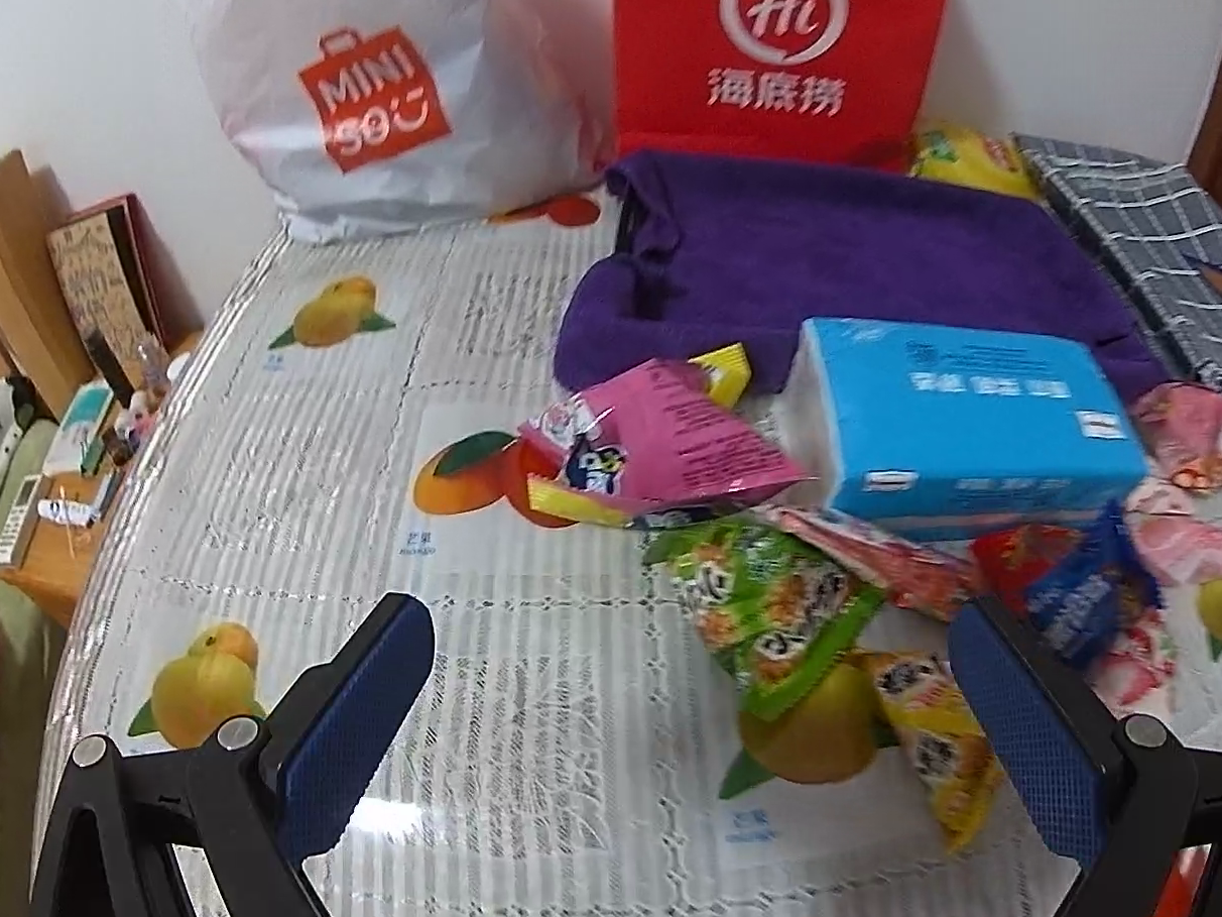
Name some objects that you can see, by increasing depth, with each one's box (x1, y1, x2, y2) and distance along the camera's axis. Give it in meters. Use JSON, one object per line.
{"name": "yellow snack bag", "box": [864, 652, 1003, 853], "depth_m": 0.169}
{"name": "blue snack bag", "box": [1023, 503, 1163, 670], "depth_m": 0.191}
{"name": "green snack bag", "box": [643, 517, 884, 720], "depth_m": 0.195}
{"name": "pink snack bag", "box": [520, 360, 807, 522], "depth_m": 0.214}
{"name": "blue tissue pack", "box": [775, 318, 1147, 541], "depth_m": 0.222}
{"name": "purple towel", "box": [555, 150, 1170, 405], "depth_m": 0.391}
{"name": "yellow snack bag", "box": [911, 124, 1040, 201], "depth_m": 0.451}

